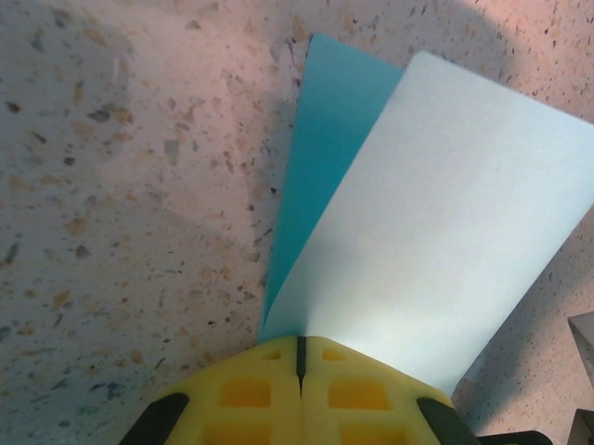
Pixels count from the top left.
Q: how far are the fingertips from the paper at 436,241? -> Approx. 52 mm.
